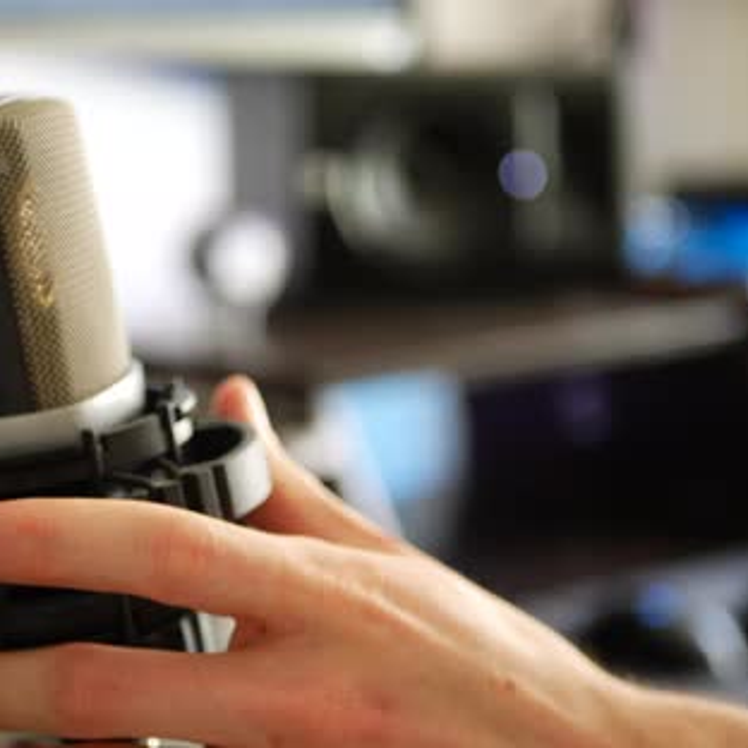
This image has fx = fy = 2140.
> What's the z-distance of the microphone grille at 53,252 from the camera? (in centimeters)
~55.8 cm.
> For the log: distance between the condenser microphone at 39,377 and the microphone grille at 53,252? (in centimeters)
~3.3 cm.
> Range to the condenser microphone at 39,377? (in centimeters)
~55.9 cm.
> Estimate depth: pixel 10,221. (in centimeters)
~54.9 cm.
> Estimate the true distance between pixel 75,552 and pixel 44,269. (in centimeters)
~7.4 cm.
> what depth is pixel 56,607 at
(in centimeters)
~55.3 cm.
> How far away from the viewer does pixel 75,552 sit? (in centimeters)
~54.2 cm.
